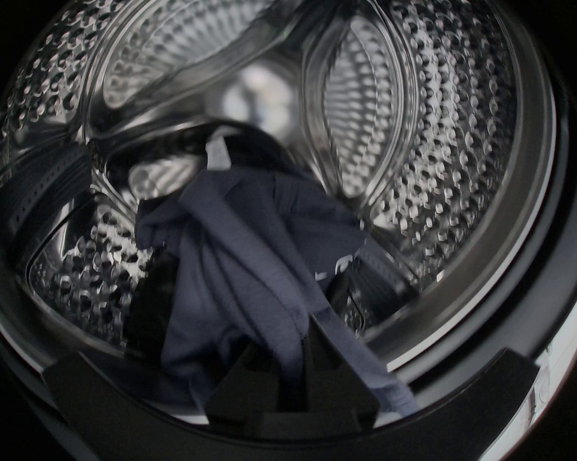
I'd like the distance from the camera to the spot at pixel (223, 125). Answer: 14.8 cm
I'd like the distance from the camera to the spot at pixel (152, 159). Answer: 14.8 cm
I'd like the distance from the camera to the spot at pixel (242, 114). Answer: 14.4 cm
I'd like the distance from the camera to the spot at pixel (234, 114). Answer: 14.2 cm
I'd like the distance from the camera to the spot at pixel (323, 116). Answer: 16.3 cm
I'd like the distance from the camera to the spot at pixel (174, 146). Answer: 14.9 cm
